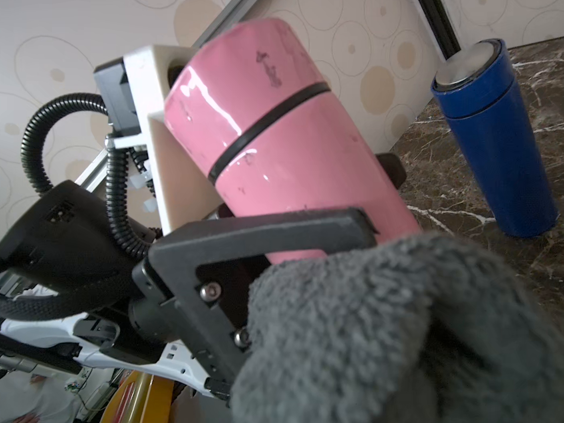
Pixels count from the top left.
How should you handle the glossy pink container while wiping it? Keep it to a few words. Hold it firmly, wipe gently
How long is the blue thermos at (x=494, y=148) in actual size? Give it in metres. 0.224 meters end to end.
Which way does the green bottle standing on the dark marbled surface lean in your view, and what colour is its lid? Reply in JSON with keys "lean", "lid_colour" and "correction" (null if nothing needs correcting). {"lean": "its top tilts to the left", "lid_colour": "silver-grey", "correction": "the bottle is blue, not green"}
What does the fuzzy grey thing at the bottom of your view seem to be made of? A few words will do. Soft, fluffy fabric
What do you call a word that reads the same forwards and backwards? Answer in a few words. A palindrome
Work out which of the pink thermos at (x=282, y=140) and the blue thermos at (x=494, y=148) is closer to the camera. The pink thermos is nearer the lens.
